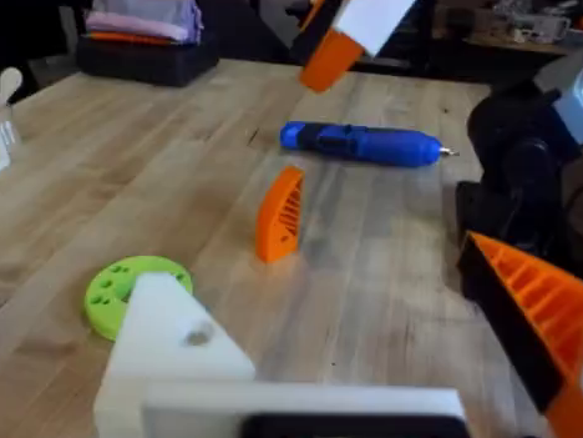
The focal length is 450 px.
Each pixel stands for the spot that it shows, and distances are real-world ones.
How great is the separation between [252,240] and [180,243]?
75 mm

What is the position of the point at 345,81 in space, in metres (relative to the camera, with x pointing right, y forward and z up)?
(0.103, 0.890, 0.263)

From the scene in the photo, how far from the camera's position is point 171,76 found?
786mm

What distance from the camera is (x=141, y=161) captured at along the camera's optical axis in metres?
0.60

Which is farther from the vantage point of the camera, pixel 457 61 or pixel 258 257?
pixel 457 61

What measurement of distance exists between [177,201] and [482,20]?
4.655 ft

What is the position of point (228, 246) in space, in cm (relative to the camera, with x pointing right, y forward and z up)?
(-6.5, 46.3, -2.8)

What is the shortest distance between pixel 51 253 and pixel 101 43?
0.53 m

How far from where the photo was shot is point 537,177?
0.40 m

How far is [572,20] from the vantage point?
149.2cm

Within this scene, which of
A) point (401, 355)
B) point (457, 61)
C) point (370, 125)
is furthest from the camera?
point (457, 61)

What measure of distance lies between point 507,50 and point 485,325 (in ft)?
4.64

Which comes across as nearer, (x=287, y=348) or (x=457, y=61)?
(x=287, y=348)

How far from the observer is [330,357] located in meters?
0.36

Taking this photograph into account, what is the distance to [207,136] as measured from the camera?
667 millimetres

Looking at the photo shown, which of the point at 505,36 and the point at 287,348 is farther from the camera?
the point at 505,36

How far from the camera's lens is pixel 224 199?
1.755 feet

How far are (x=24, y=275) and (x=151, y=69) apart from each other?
498 mm

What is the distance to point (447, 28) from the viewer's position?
1.57 meters

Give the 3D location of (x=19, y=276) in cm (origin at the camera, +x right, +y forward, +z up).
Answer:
(-25.6, 40.7, -5.4)

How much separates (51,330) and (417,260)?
34.4 centimetres

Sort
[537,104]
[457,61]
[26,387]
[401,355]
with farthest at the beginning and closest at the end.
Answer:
[457,61] > [537,104] > [401,355] > [26,387]

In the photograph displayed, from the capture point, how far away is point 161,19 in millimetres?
771
